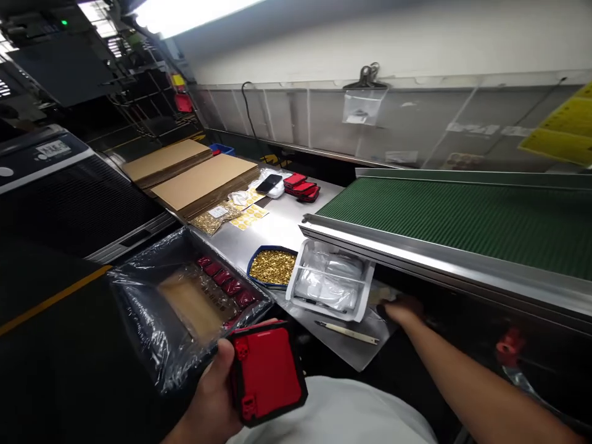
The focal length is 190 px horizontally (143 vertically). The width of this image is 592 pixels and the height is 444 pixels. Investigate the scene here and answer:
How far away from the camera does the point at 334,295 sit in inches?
23.41

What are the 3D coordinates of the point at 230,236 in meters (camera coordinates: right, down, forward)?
(-0.303, 0.087, 0.829)

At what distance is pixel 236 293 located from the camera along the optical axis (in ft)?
2.533

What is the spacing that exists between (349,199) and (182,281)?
2.868 feet

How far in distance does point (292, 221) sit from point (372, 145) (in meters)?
0.493

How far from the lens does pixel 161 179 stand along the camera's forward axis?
3.146 feet

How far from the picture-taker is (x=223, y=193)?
2.918 ft

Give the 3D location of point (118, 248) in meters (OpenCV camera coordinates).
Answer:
(-1.141, 0.229, 1.038)

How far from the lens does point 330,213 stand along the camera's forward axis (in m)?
0.651

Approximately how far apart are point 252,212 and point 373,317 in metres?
0.667

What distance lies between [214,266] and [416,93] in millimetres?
1015

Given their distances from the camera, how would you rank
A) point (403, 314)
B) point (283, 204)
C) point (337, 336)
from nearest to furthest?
point (403, 314) → point (337, 336) → point (283, 204)

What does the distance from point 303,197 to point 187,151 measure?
2.707ft

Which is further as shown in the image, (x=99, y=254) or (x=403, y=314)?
(x=99, y=254)

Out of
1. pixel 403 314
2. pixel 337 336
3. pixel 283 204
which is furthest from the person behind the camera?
pixel 283 204

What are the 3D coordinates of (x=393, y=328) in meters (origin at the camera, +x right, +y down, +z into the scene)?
(0.251, 0.378, 0.569)

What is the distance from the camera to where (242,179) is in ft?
3.081

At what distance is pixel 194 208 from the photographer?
825 mm

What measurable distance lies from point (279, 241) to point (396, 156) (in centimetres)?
59.3

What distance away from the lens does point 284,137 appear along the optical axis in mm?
919

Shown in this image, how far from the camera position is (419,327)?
42.5 cm

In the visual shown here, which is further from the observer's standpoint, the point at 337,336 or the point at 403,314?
the point at 337,336

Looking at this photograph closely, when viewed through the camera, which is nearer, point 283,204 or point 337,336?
point 337,336
